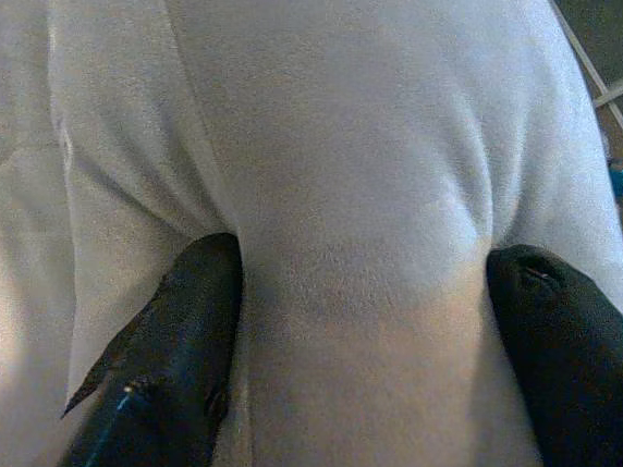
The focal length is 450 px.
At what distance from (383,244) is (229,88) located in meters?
0.040

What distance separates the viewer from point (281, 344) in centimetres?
8.2

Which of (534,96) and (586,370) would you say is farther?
(534,96)

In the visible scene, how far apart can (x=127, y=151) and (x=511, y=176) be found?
0.083 meters

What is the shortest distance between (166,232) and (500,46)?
0.083 m

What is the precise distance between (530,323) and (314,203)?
0.044m

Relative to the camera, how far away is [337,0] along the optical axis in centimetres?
8.1

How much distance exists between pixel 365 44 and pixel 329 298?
0.155 ft

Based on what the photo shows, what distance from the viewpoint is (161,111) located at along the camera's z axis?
0.295 ft

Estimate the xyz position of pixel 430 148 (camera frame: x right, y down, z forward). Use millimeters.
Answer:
(23, -16, 84)

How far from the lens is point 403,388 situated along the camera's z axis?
7.7 centimetres

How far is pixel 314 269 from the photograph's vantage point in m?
0.081

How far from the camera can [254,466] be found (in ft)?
0.265

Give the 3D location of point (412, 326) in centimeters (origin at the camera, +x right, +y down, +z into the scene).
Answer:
(1.8, 1.6, 7.8)

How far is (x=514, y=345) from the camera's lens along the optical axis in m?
0.082

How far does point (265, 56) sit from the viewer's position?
8.1cm

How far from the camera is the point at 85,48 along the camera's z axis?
0.094m

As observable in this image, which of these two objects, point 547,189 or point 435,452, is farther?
point 547,189

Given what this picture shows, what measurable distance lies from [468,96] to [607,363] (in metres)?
0.054

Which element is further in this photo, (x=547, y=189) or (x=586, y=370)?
(x=547, y=189)

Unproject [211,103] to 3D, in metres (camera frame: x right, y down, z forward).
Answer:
(-0.019, -0.025, 0.085)
